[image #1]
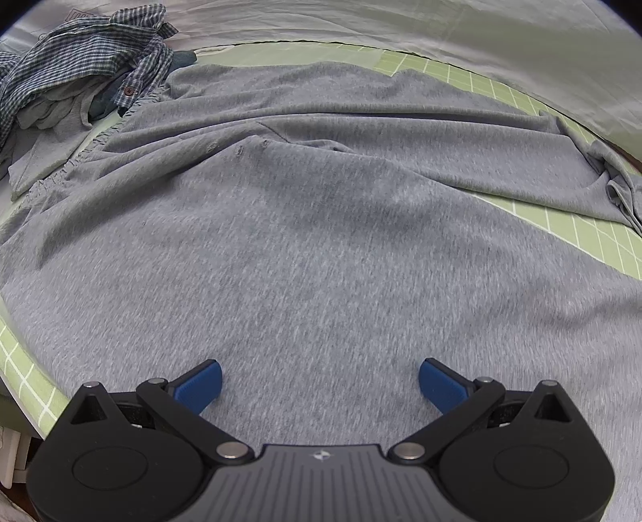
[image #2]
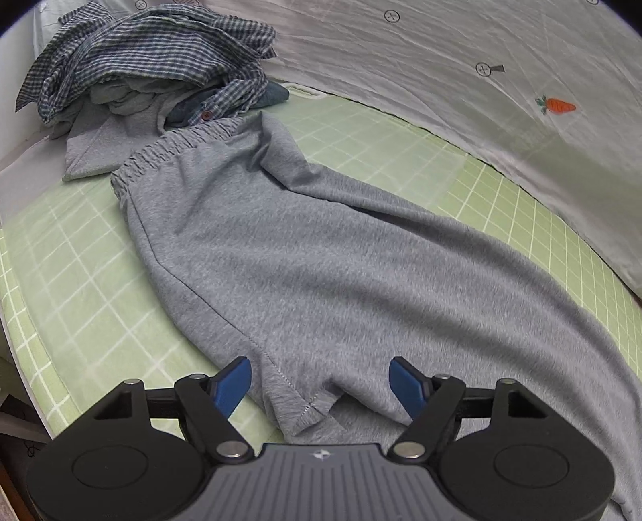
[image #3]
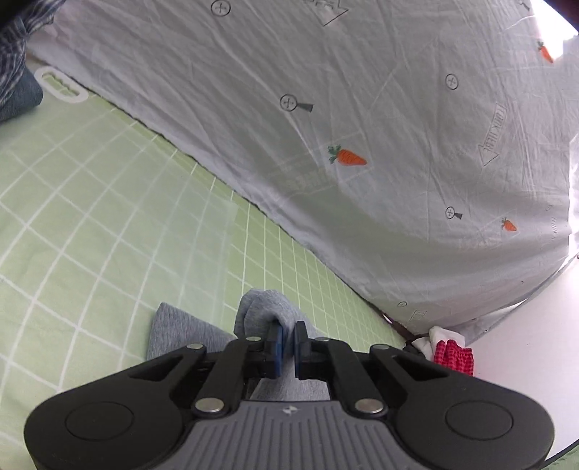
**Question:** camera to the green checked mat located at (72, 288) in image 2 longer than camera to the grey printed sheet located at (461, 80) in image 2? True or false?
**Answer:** False

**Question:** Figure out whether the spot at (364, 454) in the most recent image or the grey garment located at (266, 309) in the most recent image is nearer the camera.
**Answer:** spot at (364, 454) in the most recent image

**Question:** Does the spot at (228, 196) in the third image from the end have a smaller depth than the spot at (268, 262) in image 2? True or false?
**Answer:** True

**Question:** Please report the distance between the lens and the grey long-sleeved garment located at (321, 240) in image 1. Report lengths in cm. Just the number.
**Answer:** 17.9

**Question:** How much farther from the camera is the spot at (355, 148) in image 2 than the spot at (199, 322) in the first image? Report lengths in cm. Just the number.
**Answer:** 21.8

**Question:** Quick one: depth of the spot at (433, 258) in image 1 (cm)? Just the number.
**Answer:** 17.1

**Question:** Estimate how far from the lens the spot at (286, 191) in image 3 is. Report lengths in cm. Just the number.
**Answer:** 47.5

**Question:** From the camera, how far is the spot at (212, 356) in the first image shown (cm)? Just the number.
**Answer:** 14.8

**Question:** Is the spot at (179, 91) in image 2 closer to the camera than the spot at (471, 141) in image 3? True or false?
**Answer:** True

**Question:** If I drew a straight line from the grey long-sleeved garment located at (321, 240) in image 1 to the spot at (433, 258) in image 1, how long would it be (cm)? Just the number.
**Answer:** 6.9

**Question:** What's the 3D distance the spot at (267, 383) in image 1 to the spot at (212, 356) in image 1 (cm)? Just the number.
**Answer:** 3.2

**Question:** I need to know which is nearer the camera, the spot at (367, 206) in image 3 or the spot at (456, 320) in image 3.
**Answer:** spot at (367, 206) in image 3

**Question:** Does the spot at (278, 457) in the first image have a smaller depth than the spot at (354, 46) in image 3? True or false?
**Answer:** True

